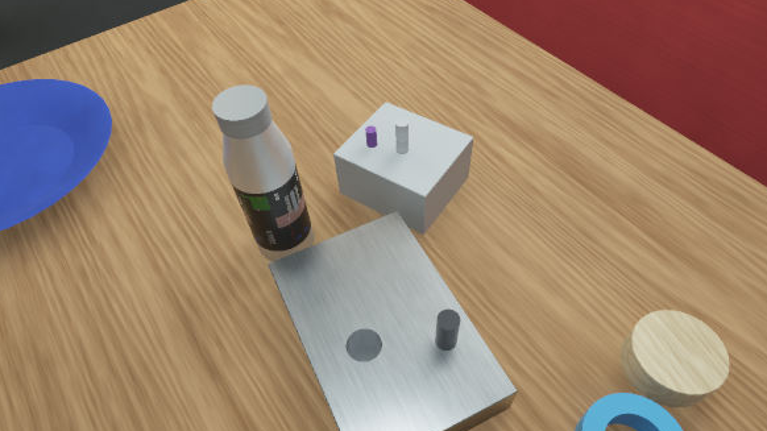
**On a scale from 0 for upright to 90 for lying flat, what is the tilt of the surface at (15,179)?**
around 90 degrees

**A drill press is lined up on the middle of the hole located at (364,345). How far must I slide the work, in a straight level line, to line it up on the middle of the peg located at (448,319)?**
around 5 centimetres

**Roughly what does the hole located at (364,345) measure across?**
around 2 centimetres

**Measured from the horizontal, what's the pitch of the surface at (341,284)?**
around 0 degrees

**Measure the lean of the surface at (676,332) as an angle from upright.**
around 90 degrees

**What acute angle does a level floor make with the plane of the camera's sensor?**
around 39 degrees

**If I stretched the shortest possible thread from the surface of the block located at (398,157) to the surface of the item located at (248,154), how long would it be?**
around 4 centimetres

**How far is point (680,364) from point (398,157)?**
around 22 centimetres

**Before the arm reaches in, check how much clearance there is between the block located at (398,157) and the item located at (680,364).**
around 15 centimetres

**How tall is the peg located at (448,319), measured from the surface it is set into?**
around 3 centimetres

